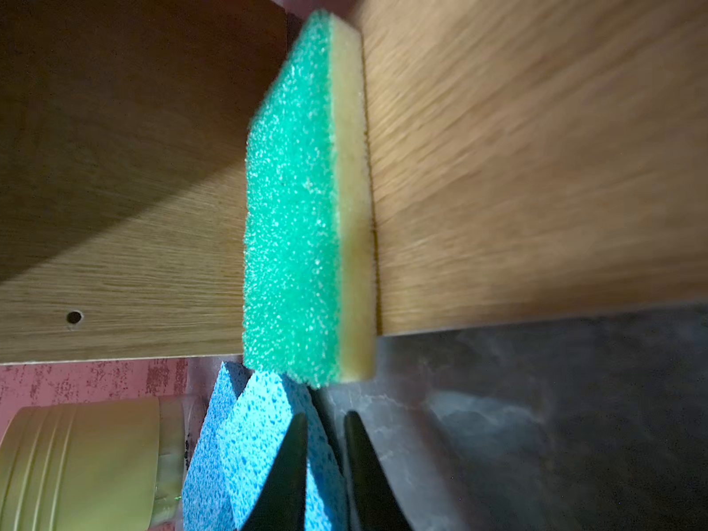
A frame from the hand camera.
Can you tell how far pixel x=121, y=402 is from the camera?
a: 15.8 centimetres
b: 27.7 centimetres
b
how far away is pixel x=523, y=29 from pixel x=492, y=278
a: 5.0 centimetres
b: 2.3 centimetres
a
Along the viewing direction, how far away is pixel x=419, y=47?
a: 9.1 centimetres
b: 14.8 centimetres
a
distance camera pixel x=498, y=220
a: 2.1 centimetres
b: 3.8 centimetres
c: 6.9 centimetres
c
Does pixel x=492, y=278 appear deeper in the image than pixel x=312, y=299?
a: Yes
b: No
b
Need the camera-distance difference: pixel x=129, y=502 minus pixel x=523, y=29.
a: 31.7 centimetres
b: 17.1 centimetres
b
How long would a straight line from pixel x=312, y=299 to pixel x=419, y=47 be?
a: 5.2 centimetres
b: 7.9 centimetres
b
